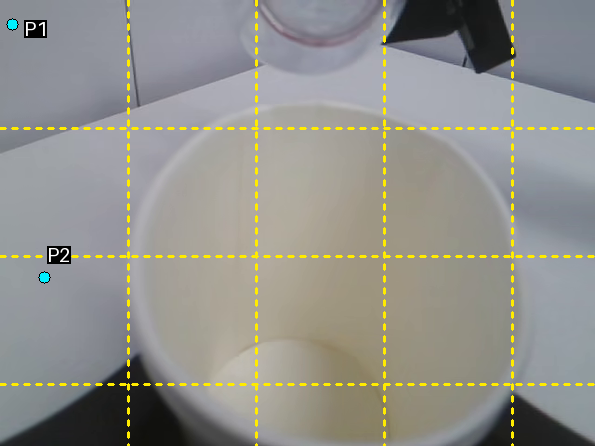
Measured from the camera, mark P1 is thirty-one centimetres away.
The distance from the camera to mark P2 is twenty-four centimetres.
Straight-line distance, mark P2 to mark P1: nineteen centimetres.
